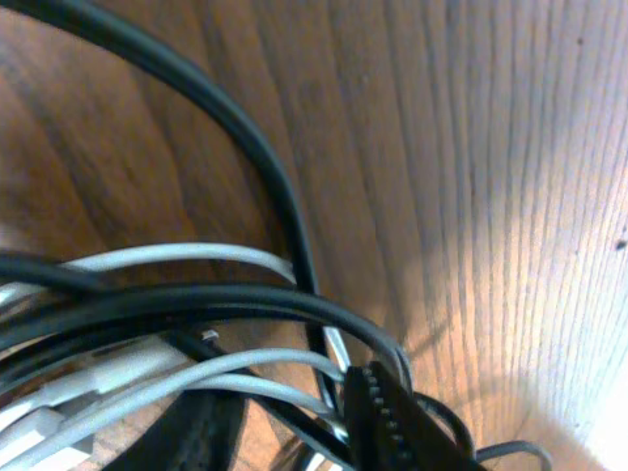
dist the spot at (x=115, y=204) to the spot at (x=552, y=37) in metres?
0.107 meters
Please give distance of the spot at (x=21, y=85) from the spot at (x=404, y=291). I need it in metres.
0.104 meters
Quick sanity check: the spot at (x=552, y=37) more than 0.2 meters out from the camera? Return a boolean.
False
